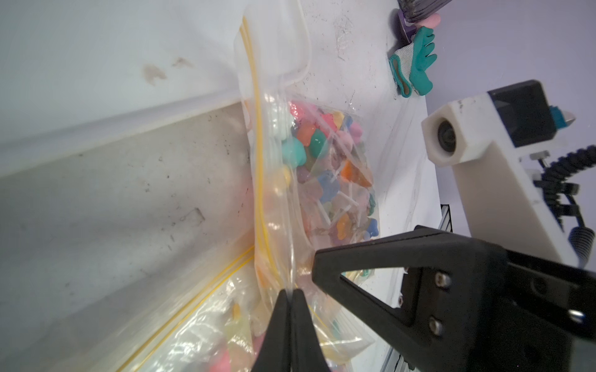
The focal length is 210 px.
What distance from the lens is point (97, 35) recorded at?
8.8 centimetres

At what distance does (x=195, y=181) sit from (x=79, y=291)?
61 mm

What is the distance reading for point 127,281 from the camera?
94 millimetres

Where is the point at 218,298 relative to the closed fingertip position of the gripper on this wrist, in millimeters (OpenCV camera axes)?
(-44, 13, 28)

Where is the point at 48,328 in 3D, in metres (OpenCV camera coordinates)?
(-0.091, 0.051, 0.078)

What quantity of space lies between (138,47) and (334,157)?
0.442ft

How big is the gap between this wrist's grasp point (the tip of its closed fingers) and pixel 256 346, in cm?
6.3

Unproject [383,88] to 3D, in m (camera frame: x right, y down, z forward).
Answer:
(0.135, -0.134, 0.312)

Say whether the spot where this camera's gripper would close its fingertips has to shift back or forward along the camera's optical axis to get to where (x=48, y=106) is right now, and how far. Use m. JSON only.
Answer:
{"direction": "back", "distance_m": 0.018}

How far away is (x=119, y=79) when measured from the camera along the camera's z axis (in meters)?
0.092

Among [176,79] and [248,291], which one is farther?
[248,291]

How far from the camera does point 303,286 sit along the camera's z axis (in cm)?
13.2

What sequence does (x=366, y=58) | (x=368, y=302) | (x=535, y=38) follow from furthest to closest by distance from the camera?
(x=535, y=38) → (x=366, y=58) → (x=368, y=302)

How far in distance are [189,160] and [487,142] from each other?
6.48 inches

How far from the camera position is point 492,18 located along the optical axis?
41.6 centimetres

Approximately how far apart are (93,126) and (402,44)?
1.523ft

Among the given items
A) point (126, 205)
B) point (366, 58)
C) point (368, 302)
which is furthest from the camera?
point (366, 58)

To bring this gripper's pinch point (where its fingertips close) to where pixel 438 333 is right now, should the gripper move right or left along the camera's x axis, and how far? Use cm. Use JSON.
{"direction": "right", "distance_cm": 7.1}

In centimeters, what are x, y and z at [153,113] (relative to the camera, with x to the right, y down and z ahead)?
(-6.7, -3.1, 10.1)

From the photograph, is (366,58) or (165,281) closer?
(165,281)

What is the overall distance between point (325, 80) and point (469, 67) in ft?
1.490

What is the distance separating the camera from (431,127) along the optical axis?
143mm

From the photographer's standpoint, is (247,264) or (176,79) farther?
(247,264)

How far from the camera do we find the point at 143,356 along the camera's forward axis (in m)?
0.097

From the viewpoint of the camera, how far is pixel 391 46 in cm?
34.3

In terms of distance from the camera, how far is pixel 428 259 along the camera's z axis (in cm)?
10.3

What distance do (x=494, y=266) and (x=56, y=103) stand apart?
7.60 inches
